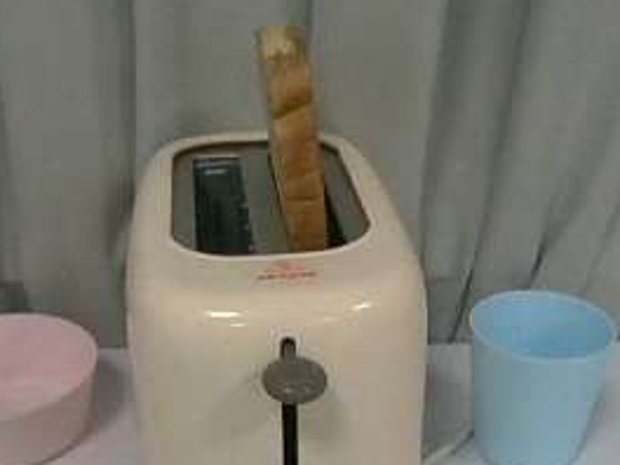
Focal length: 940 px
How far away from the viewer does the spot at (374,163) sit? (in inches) Approximately 21.6in.
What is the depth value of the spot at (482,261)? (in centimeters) The depth is 59.6cm.
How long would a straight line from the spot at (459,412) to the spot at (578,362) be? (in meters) 0.115m or so.
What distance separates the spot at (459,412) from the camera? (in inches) 22.3in or so.
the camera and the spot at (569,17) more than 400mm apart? Yes.
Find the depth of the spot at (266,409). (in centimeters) It's roughly 36.7cm from the lens.
